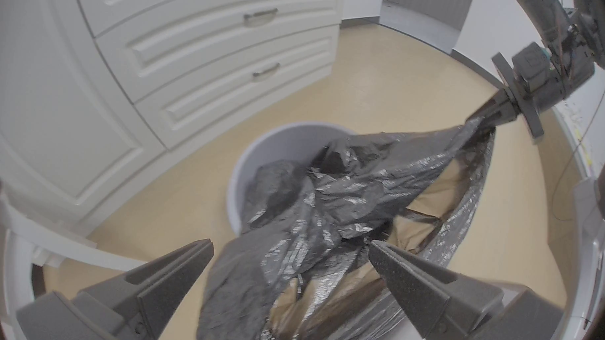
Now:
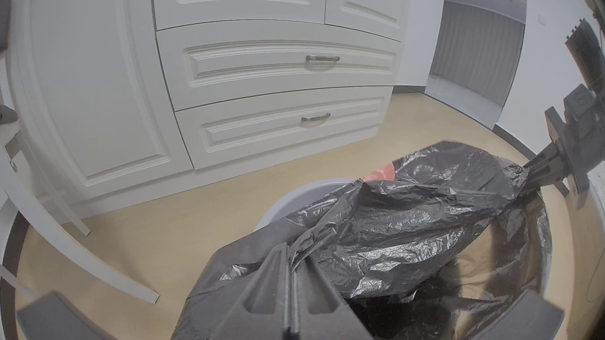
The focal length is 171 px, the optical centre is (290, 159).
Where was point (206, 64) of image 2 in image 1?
[149, 51]
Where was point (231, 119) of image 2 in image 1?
[187, 93]
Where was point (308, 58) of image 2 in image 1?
[246, 16]
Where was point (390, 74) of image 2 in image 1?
[334, 13]
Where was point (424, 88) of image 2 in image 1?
[378, 18]
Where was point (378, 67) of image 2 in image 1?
[320, 9]
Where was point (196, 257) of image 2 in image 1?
[195, 223]
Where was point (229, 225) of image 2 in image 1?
[214, 188]
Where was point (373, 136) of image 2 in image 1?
[327, 75]
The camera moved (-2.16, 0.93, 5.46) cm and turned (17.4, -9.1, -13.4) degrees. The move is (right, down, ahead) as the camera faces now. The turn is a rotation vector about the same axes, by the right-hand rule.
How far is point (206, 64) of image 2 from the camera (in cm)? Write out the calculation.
In image 1: (149, 51)
Lens distortion: too large to triangulate
Estimated depth ~ 32.2 cm
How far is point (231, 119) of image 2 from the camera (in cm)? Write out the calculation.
In image 1: (187, 93)
Lens distortion: too large to triangulate
Estimated depth ~ 42.9 cm
